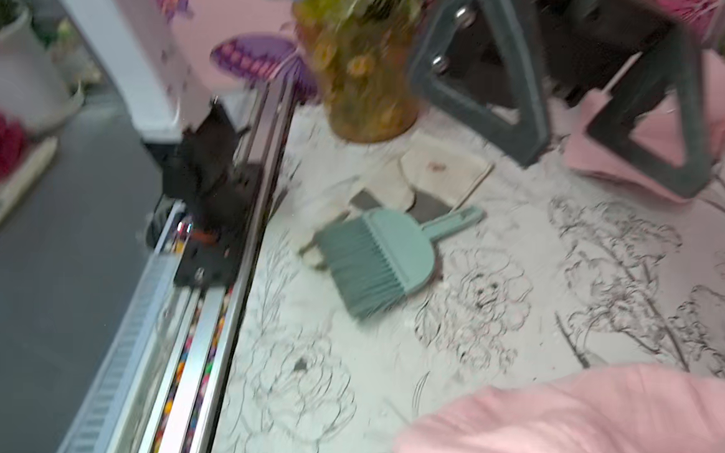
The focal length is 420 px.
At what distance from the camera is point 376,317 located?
17.29 inches

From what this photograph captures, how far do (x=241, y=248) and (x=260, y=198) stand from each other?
0.085 meters

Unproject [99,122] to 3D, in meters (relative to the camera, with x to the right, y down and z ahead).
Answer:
(-0.444, -0.165, 0.773)

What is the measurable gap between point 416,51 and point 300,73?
61.5 cm

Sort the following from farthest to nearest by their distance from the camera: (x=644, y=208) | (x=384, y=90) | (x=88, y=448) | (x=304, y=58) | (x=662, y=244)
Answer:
1. (x=304, y=58)
2. (x=384, y=90)
3. (x=644, y=208)
4. (x=662, y=244)
5. (x=88, y=448)

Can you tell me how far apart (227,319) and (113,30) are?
27.0cm

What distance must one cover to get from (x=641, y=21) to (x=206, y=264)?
46.7 cm

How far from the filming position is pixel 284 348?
0.437m

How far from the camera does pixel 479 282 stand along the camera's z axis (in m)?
0.444

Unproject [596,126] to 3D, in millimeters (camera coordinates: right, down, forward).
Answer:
(134, -53, 230)

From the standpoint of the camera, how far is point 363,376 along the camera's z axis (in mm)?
401

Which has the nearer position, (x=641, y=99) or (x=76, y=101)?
(x=641, y=99)

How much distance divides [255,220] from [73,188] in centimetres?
30.6

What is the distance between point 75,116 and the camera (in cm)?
79.7

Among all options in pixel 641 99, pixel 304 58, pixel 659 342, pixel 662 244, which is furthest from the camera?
pixel 304 58

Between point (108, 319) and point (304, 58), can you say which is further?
point (304, 58)

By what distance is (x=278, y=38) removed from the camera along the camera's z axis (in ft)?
2.375

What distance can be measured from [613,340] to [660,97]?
0.830ft

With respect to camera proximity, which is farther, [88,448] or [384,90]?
[384,90]

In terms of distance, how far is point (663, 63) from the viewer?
0.638ft

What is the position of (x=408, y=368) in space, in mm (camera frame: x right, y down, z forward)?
(46, 128, 398)

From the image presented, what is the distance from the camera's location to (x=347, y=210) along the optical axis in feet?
1.755

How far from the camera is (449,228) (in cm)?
48.6
